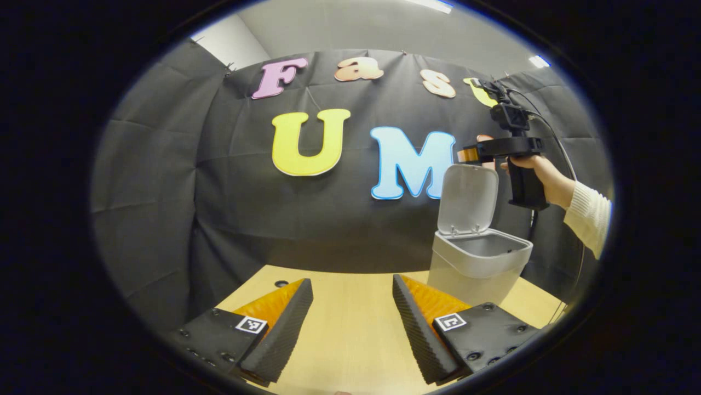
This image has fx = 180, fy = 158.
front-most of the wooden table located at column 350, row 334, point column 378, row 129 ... the wooden table located at column 350, row 334
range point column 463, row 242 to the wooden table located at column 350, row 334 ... 44 cm
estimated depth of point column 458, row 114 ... 69 cm
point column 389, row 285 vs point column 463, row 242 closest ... point column 463, row 242
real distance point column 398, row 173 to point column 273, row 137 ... 58 cm
